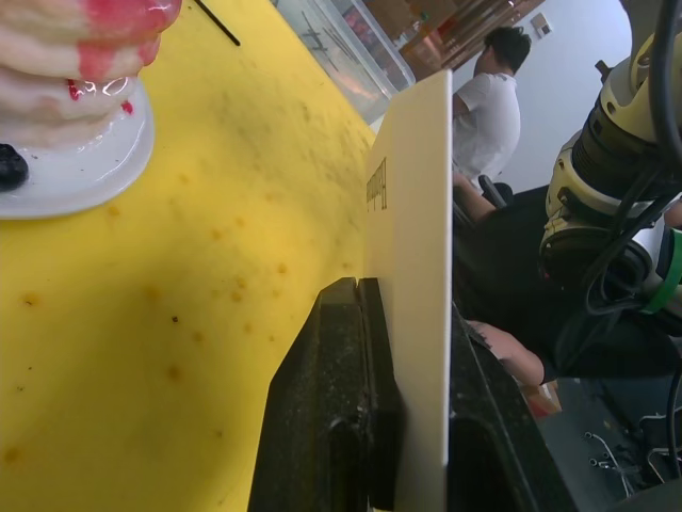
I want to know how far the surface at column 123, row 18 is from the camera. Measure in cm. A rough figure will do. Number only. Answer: 11
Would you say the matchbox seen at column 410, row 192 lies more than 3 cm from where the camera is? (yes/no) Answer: Yes.
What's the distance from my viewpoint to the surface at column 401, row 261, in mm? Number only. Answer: 63
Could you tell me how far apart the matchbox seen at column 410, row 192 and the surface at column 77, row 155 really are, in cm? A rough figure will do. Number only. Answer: 12
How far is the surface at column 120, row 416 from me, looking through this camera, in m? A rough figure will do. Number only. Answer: 0.11
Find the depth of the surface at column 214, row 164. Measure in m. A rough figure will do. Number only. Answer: 0.21
